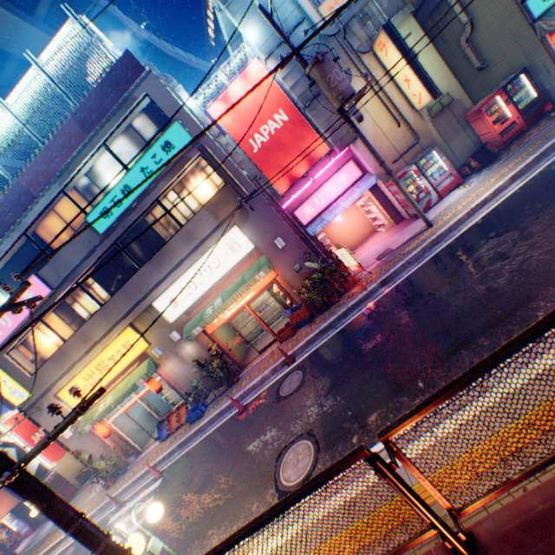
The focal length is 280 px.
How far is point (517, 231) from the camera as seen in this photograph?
24.0 feet

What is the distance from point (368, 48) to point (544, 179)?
867cm

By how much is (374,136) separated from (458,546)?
1388 centimetres

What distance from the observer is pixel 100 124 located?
11.2 metres

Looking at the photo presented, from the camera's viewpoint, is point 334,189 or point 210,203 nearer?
point 210,203

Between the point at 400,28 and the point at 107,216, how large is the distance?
584 inches

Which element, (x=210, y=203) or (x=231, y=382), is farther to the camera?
(x=231, y=382)

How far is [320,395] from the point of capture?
7906 mm

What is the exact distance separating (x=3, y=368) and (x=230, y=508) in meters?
14.2

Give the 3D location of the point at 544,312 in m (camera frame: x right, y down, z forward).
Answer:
(4.82, 0.63, 5.01)

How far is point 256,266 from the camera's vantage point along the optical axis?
12.2 m

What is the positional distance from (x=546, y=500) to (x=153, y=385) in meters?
14.4

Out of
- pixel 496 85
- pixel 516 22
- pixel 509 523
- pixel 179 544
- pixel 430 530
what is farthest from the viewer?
pixel 496 85

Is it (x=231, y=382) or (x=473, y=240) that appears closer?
(x=473, y=240)

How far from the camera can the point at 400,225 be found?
13.8 metres

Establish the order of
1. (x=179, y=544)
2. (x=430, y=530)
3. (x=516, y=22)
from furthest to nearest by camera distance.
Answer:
(x=516, y=22), (x=179, y=544), (x=430, y=530)

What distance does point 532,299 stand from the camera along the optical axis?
540cm

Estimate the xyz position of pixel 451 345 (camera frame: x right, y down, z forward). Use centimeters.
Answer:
(372, 146, 593)

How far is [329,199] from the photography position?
13.8 metres

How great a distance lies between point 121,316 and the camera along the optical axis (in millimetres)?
12984

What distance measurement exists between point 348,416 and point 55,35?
95.5 ft

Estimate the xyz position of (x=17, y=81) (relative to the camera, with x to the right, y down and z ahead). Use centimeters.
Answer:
(-1929, -1452, 2061)

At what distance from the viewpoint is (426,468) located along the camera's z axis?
13.7ft
